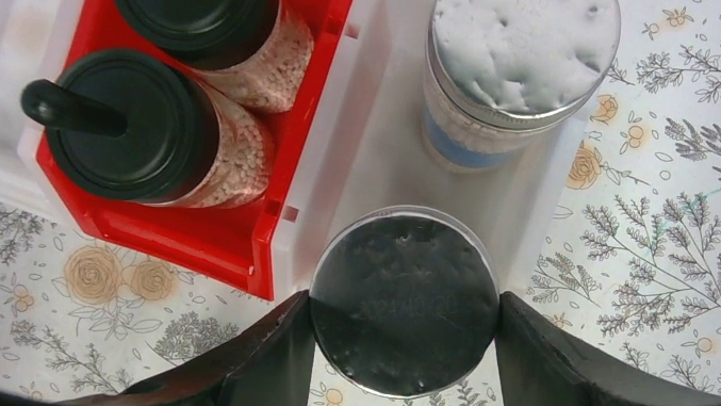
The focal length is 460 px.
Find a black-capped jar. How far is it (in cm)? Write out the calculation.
Position in the image: (157, 143)
Edge pixels: (115, 199), (178, 72)
Apparent size = √((178 − 115)² + (199 − 72)²) = 142 px
True size ≈ 5.8 cm
Distance from the camera = focal length × true size ÷ apparent size = 460 × 5.8 ÷ 142 = 18.8 cm
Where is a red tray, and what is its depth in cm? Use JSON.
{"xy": [213, 241], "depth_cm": 26.0}
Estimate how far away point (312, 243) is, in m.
0.254
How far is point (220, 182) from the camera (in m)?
0.226
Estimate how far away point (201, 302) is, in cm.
30.2
